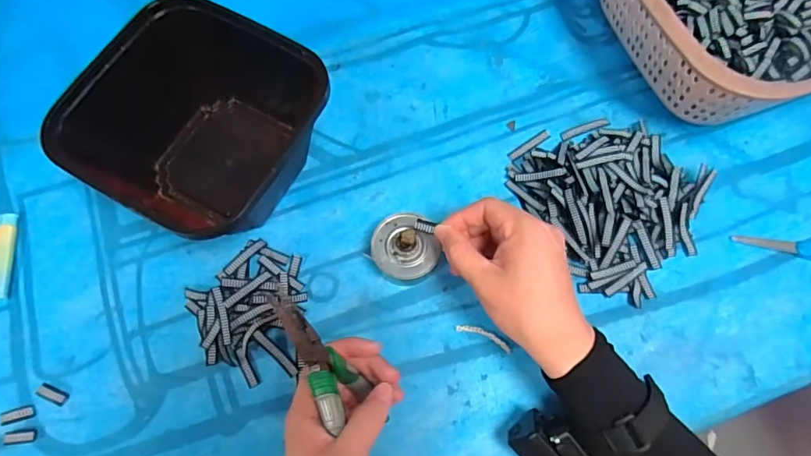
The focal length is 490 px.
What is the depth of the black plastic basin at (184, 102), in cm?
42.4
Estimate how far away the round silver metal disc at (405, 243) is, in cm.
42.8
